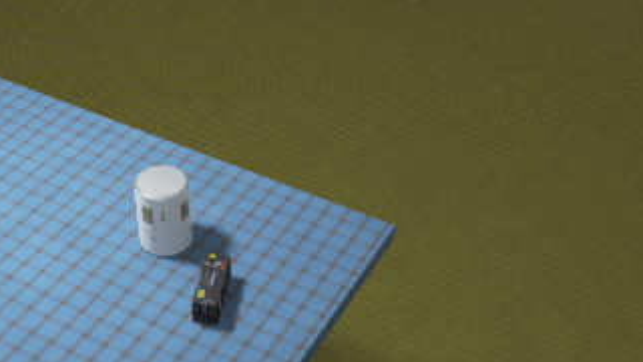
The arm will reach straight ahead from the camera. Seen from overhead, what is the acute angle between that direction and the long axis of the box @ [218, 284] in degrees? about 4°
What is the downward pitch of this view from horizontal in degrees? about 39°
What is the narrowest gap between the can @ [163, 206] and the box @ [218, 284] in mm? about 53 mm
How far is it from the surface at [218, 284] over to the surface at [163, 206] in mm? about 128 mm
